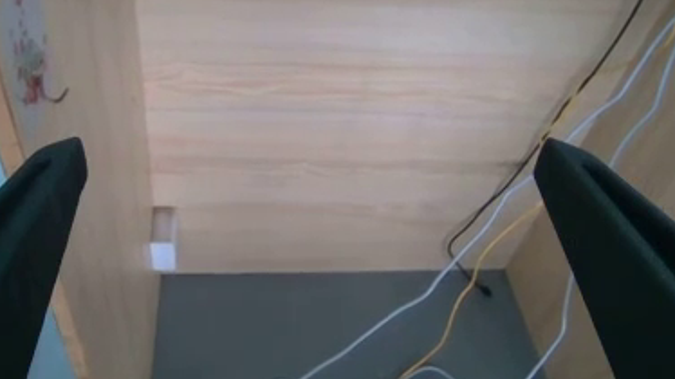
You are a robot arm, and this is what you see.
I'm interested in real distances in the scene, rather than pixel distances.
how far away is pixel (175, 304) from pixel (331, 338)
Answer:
30.7 cm
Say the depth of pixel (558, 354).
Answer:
119.2 cm
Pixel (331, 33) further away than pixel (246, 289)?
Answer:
no
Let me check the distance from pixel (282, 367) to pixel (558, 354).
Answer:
51.4 cm
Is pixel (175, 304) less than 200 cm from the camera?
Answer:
yes
